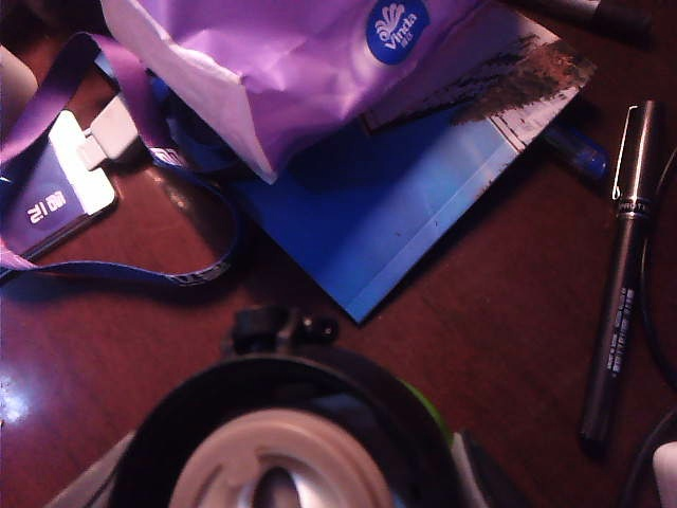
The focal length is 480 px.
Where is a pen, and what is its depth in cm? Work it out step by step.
Position in the image: (638, 169)
Edge pixels: (586, 450), (651, 100)
Apparent size = √((651 - 586)² + (450 - 100)²) = 356 px
Physical size ≈ 14.1 cm
Distance from the camera = focal length × physical size / apparent size = 480 × 14.1 / 356 = 19.0 cm
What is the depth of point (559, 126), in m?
0.203
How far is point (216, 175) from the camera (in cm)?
21.8
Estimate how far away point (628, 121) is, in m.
0.203
